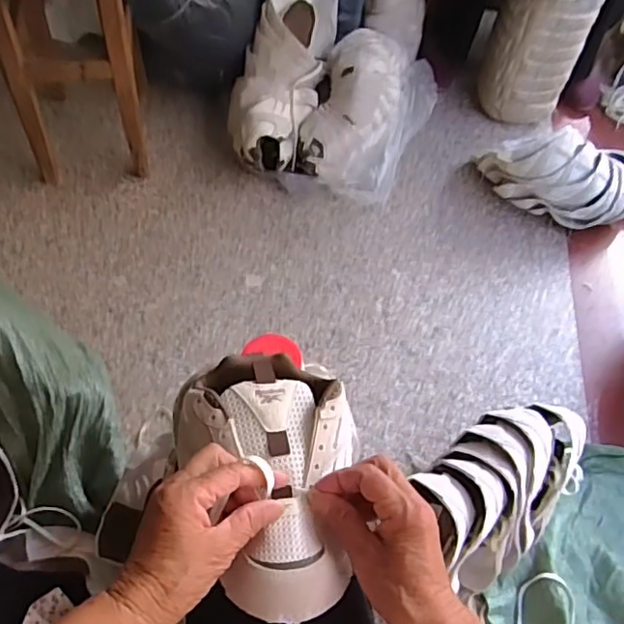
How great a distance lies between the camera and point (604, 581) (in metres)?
0.818

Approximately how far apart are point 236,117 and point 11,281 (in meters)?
0.563

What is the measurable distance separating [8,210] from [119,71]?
0.342 m

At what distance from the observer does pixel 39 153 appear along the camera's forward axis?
114.2 cm

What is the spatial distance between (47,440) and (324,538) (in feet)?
1.720

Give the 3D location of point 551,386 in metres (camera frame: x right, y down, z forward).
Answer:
(0.426, 0.144, 1.046)

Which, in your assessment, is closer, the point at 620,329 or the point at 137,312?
the point at 137,312

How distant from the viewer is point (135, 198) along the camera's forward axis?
120.7 cm

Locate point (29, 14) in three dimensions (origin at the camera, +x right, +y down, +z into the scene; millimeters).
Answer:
(-547, -553, 1193)

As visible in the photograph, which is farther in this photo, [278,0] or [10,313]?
[278,0]

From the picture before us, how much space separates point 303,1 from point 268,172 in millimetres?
367

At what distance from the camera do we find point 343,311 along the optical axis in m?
1.095

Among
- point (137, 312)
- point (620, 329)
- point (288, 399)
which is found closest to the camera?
point (288, 399)

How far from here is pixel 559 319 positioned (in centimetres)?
114.9

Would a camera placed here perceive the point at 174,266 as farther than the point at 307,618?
Yes

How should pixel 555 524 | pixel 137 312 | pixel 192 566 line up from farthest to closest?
pixel 137 312 → pixel 555 524 → pixel 192 566

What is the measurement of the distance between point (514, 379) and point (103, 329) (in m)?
0.741

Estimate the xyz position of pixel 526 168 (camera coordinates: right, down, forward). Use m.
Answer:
(0.415, -0.264, 1.222)

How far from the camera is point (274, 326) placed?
1057 mm

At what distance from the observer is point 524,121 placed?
4.921 ft

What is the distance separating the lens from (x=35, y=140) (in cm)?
113.0

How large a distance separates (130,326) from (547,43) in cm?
105.2

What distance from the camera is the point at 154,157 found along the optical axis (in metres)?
1.284
